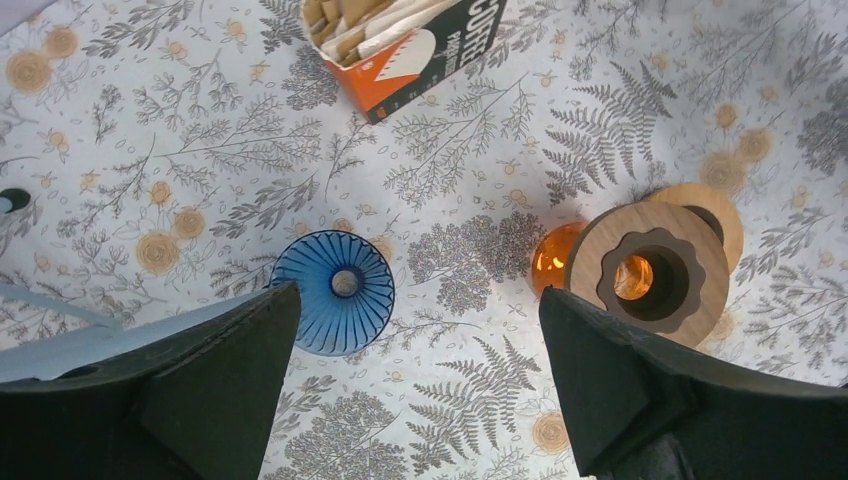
**Question:** Along the direction of approach, how far does the orange filter box @ (390,77) lie ahead of the tips?
**Answer:** Something like 8.6 inches.

